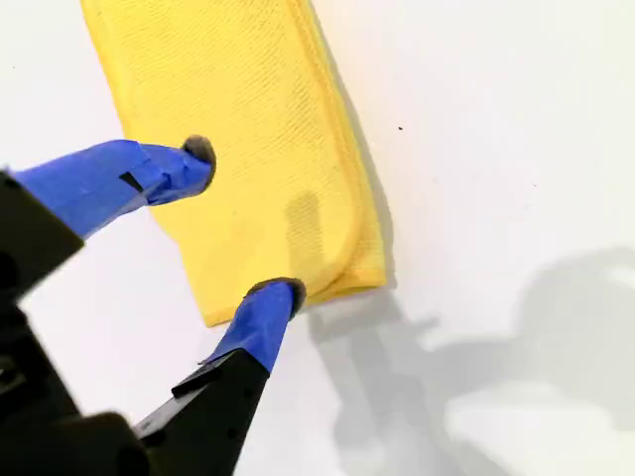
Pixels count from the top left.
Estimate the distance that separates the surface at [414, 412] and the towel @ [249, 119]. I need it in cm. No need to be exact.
14 centimetres

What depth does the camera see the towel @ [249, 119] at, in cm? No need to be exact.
19 centimetres

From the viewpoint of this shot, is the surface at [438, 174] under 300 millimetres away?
yep

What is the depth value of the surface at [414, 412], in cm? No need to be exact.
18 centimetres

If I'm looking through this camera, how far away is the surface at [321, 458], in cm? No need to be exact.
20 centimetres

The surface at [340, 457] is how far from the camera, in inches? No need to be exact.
8 inches

